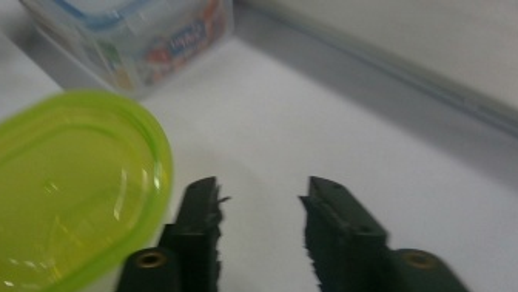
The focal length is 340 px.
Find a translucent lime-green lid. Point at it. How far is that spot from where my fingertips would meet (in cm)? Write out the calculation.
Where the fingertips would meet: pixel (260, 204), depth ≈ 11.2 cm
Translucent lime-green lid: pixel (45, 204), depth ≈ 16.5 cm
Forward = object depth - fingertip depth = 16.5 - 11.2 = 5.3 cm
Right of the fingertips ≈ -10.2 cm
Down from the fingertips ≈ 0.3 cm
Distance = sqrt(forward^2 + right^2 + down^2) = sqrt(5.3^2 + (-10.2)^2 + 0.3^2) = 11.5 cm
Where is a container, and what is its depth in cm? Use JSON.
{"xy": [134, 39], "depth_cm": 20.5}
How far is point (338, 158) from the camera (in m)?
0.202
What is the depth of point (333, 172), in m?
0.198
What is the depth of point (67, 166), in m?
0.169
